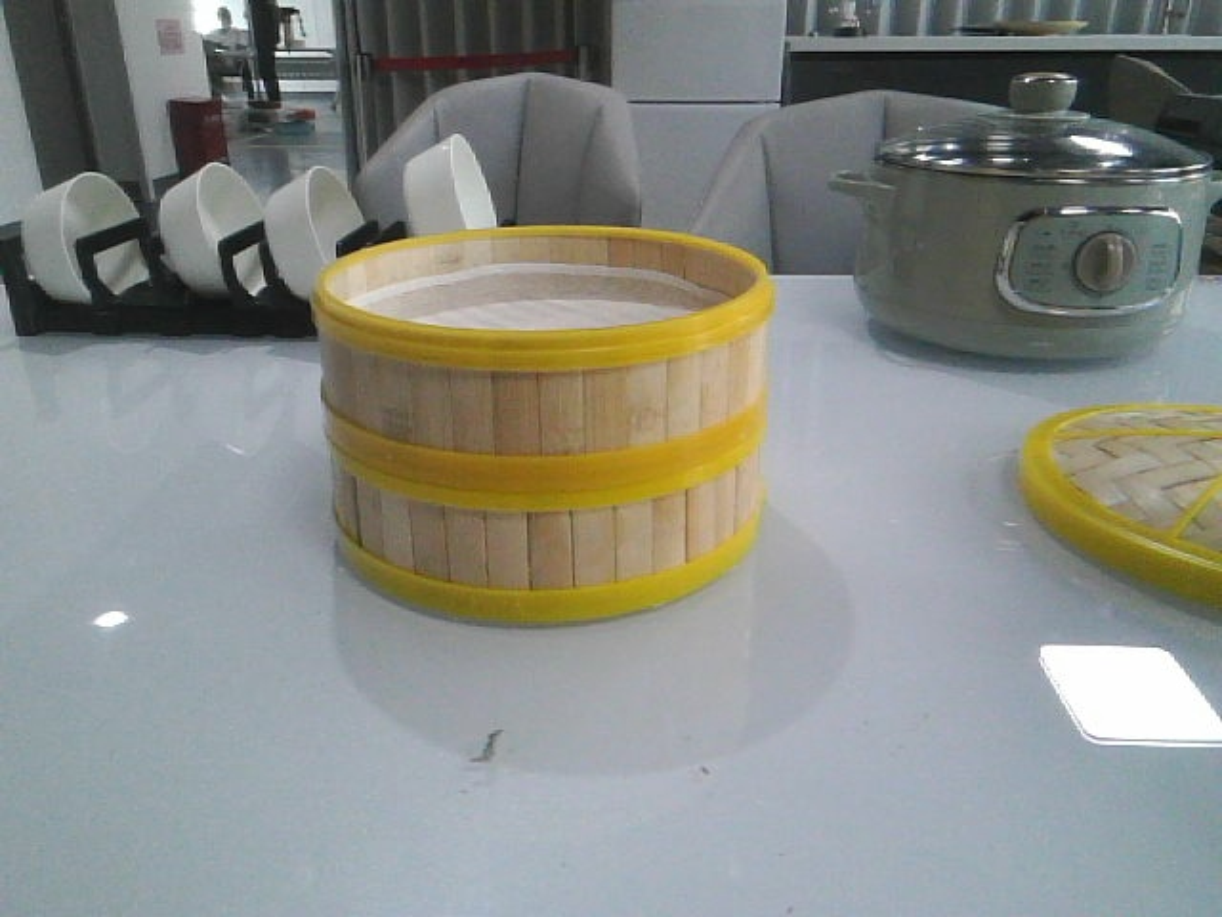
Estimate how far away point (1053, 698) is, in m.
0.360
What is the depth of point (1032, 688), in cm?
36.4
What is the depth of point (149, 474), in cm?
54.9
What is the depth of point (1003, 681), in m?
0.370
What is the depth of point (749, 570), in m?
0.447
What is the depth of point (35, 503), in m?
0.513
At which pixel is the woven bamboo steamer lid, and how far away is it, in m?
(1138, 488), 0.456 m
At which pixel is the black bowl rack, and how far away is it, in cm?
(125, 293), 84.3 cm
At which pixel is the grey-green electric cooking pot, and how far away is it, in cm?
(974, 268), 65.9 cm
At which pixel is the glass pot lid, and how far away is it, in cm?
(1041, 132), 69.9 cm
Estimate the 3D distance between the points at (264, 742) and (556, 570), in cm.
12.8
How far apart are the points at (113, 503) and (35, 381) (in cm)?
25.0
